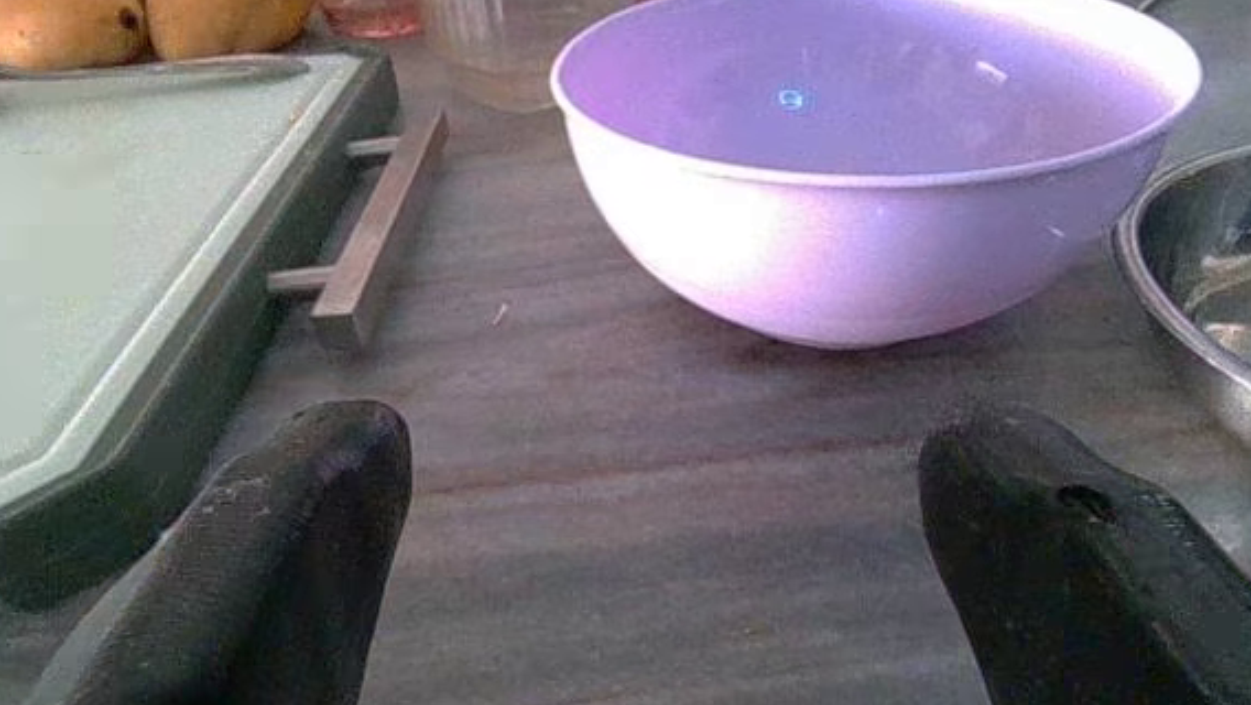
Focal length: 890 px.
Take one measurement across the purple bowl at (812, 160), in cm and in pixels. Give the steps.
Physical size ≈ 10.9 cm
Edges: (581, 170), (1162, 147)
Size in pixels = sqrt((1162 - 581)^2 + (170 - 147)^2) = 581 px
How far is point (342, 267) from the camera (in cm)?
24.1
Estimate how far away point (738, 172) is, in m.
0.155
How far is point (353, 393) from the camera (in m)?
0.220
